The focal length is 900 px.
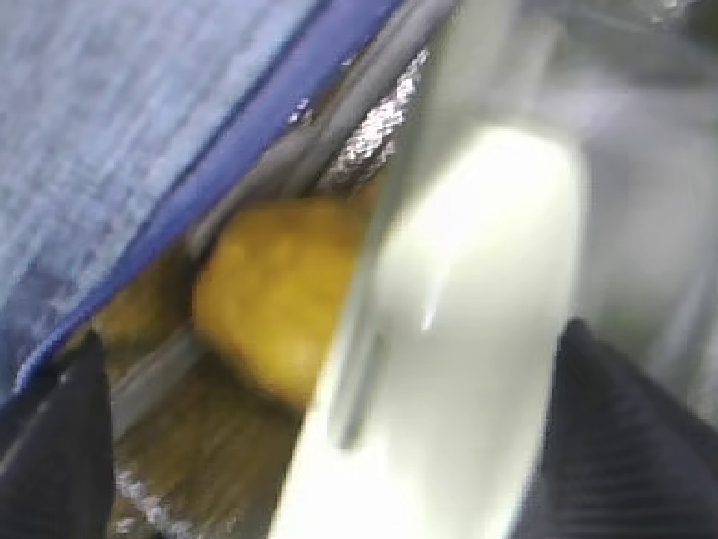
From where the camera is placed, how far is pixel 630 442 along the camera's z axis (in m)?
0.096

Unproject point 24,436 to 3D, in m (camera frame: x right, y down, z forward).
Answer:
(-0.033, 0.017, 0.091)

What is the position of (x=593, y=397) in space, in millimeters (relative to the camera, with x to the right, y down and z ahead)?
(27, 15, 106)

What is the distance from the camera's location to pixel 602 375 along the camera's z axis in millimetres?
106

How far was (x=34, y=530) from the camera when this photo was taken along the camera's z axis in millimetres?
94

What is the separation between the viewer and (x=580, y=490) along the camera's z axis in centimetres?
11.1

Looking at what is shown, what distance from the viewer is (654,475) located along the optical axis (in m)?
0.091

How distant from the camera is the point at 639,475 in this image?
0.094 meters

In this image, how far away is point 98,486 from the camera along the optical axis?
11.4 centimetres

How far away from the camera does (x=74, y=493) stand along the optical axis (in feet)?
0.346

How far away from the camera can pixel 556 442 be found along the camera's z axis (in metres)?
0.119
